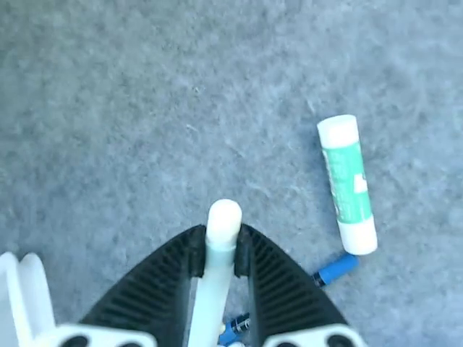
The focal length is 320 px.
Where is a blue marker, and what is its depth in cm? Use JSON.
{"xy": [348, 262], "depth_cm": 20.9}
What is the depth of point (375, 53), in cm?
17.0
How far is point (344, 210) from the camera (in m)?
0.184
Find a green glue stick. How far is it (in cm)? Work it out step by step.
Position in the image: (338, 131)
Endpoints: (331, 189), (366, 181)
Size in pixels = √((366 - 331)² + (189 - 181)²) = 36 px
True size ≈ 1.9 cm
Depth = focal length × true size / size in pixels = 320 × 1.9 / 36 = 16.9 cm
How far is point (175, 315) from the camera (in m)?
0.084
